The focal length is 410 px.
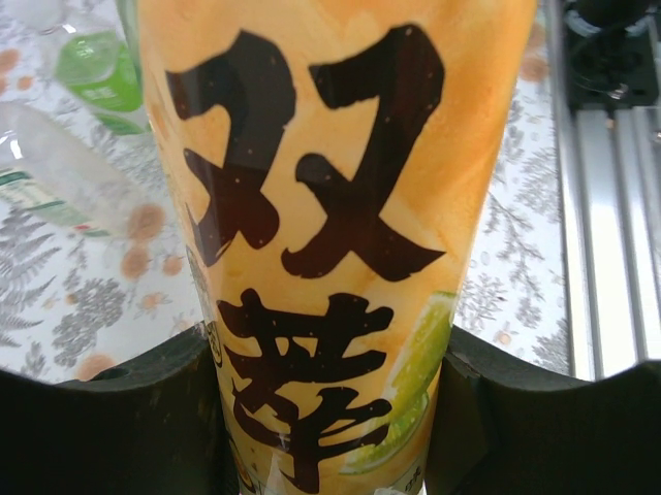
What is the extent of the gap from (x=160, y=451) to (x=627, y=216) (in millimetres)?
373

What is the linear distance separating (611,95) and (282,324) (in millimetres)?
404

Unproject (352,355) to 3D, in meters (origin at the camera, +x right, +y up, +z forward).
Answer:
(0.005, -0.019, 0.071)

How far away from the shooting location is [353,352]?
71 millimetres

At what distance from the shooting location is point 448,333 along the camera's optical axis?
8.4 cm

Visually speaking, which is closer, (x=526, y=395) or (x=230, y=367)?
(x=526, y=395)

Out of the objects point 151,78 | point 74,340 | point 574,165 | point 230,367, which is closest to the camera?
point 151,78

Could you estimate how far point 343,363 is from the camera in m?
0.07

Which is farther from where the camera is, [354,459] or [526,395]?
[354,459]

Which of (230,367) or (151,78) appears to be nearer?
(151,78)

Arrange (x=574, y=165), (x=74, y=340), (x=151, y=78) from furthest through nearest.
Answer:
(x=74, y=340), (x=574, y=165), (x=151, y=78)

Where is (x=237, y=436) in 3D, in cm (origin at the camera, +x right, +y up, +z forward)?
(-2.0, -4.1, 8.8)

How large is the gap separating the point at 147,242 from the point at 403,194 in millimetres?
373

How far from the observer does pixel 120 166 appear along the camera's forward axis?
419 millimetres

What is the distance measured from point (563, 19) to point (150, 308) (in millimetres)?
475

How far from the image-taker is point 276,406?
7.7 cm

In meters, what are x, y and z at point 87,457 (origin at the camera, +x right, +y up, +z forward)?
(-0.029, -0.025, 0.048)

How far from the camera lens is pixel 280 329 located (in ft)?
0.22

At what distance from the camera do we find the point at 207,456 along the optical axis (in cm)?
8.5

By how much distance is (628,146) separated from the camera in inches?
13.30

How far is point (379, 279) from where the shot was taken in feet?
0.21

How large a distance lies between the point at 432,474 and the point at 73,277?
1.286 feet

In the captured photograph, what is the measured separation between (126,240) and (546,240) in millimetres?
376
